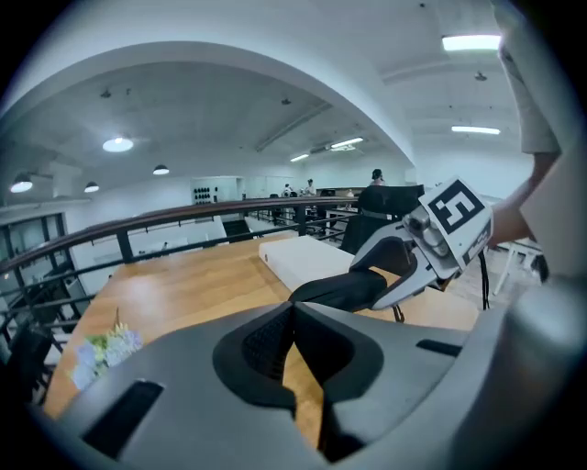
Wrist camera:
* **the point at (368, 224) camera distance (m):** 0.71
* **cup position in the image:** Not in frame
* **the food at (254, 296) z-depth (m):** No food visible
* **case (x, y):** (340, 290)
